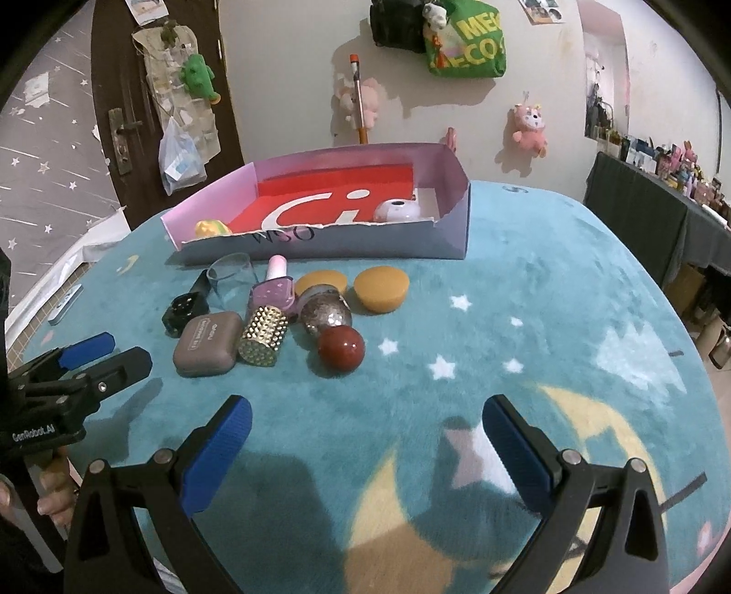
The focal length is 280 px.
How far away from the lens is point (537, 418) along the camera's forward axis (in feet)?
0.385

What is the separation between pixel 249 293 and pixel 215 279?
0.032 m

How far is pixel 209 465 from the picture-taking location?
6.9 centimetres

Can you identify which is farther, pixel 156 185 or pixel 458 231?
pixel 156 185

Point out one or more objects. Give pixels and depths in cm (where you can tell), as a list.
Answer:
- clear cup (231,278)
- shallow pink box (450,214): 19.7 cm
- lilac bottle (272,292): 18.8 cm
- studded gold cylinder (264,336): 15.5 cm
- black bottle (185,308): 18.8 cm
- cluttered dark side table (663,210)

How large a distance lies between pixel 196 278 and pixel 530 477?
31.5 cm

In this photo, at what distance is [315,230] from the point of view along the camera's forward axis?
21.7cm

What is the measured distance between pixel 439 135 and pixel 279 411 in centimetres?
130.6

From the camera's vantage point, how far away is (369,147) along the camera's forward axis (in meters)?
0.358

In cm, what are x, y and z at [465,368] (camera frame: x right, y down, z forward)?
(5.6, 2.9, 14.7)

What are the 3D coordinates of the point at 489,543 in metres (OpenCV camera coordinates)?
(0.051, 0.094, 0.079)

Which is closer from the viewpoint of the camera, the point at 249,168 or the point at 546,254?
the point at 546,254

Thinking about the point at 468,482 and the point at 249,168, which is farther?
the point at 249,168

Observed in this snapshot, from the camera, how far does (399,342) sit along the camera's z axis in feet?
0.551

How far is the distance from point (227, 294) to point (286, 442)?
131 millimetres

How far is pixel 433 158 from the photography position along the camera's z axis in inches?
13.89

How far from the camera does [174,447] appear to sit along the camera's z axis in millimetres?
123

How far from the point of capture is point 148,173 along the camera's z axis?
691mm
